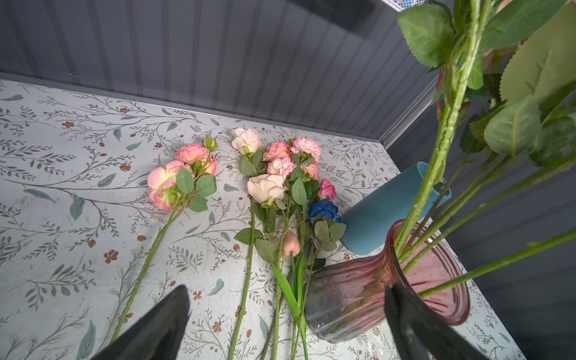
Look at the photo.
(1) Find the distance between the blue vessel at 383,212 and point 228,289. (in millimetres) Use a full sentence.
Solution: Between the blue vessel at 383,212 and point 228,289, the distance is 292 mm.
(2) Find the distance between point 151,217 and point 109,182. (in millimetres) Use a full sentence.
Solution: Between point 151,217 and point 109,182, the distance is 91 mm.
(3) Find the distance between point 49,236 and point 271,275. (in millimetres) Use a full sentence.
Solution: Between point 49,236 and point 271,275, the distance is 314 mm.
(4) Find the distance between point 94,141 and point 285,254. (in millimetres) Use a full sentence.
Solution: Between point 94,141 and point 285,254, the distance is 399 mm.
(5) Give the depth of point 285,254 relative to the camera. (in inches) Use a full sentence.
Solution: Point 285,254 has a depth from the camera of 15.1 in.
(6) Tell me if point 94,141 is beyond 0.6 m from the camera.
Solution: no
